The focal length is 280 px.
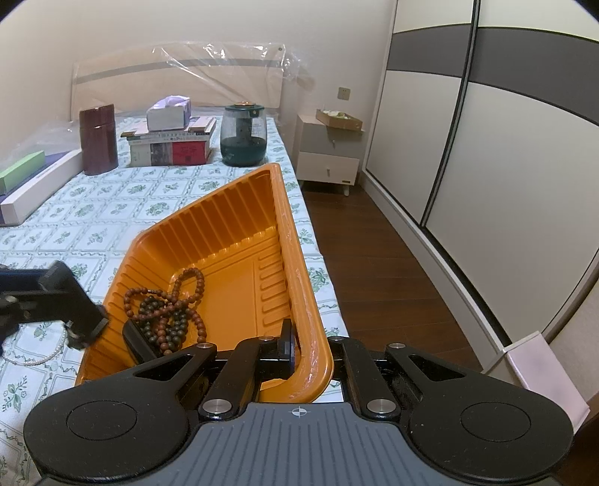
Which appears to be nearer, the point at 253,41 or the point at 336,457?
the point at 336,457

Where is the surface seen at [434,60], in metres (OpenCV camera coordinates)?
(0.699, -1.036, 1.065)

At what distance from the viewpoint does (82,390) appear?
0.046 m

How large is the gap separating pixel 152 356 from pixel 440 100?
4.914 feet

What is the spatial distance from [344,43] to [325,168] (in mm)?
928

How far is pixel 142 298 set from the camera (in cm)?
26.2

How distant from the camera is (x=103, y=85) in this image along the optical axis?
129.0 cm

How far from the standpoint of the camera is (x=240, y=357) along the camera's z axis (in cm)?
8.5

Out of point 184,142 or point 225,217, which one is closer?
point 225,217

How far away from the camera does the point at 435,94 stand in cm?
112.1

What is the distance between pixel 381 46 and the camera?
149.4cm

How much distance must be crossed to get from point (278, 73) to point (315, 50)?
1.025ft

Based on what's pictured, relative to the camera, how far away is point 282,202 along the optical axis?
0.202m

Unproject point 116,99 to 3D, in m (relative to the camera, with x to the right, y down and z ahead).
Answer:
(-1.246, -1.082, 1.372)

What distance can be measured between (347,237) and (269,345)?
137.8 cm

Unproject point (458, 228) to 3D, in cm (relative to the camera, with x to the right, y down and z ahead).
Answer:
(70.5, -13.2, 110.6)

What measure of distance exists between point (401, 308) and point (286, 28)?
1787 mm

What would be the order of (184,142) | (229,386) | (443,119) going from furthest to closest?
1. (443,119)
2. (184,142)
3. (229,386)

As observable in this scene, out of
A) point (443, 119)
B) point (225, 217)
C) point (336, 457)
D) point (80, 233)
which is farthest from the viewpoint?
point (443, 119)

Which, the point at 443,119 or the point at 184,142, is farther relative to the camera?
the point at 443,119

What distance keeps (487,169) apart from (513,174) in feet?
0.471

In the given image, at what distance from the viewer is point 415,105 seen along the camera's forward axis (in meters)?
1.310

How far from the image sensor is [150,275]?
0.971ft
